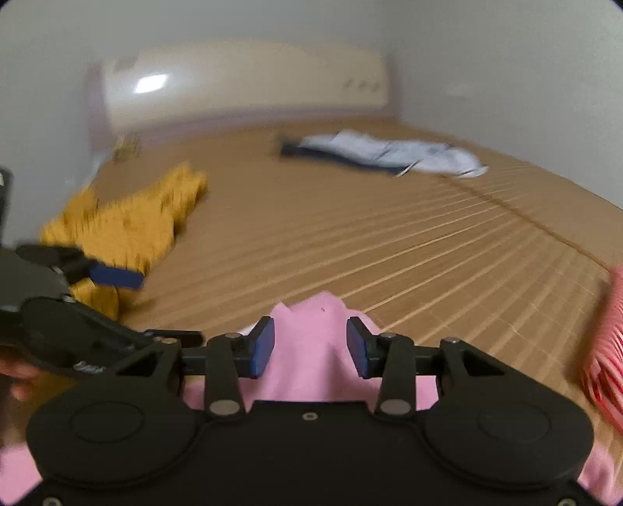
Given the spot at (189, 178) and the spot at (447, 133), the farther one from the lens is the spot at (447, 133).
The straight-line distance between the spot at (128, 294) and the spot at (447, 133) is 179.8 cm.
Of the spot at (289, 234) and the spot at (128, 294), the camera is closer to the spot at (128, 294).
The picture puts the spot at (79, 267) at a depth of 17.0 cm.
